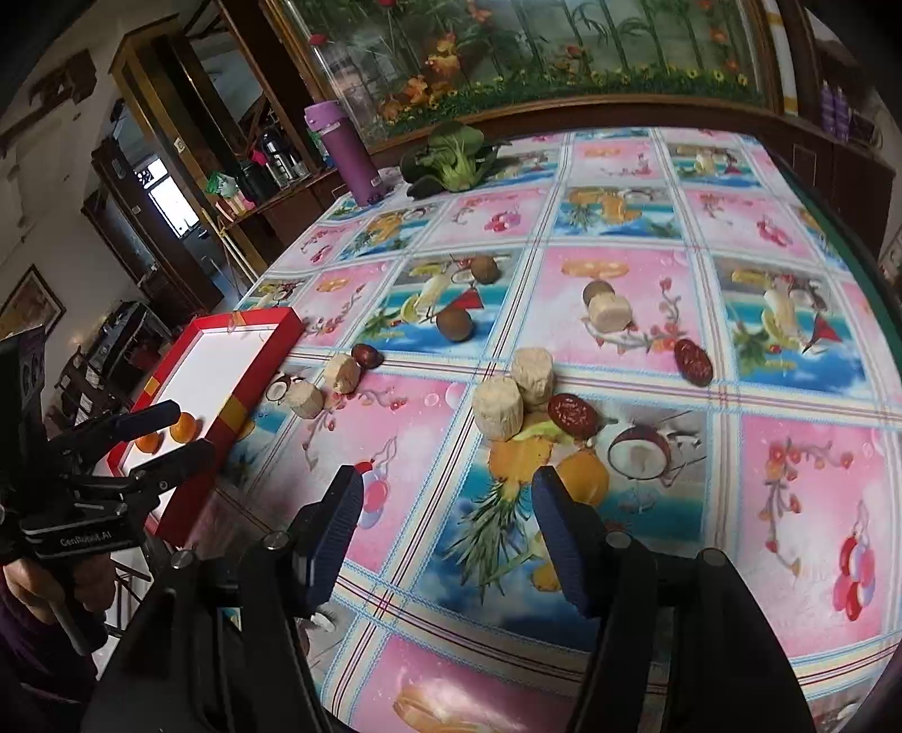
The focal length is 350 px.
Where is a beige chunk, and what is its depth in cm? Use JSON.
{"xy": [496, 398], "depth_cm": 17.1}
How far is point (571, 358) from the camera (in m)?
0.201
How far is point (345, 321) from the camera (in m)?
0.320
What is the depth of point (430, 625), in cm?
13.0
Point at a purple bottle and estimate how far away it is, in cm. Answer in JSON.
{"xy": [327, 118], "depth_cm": 42.8}
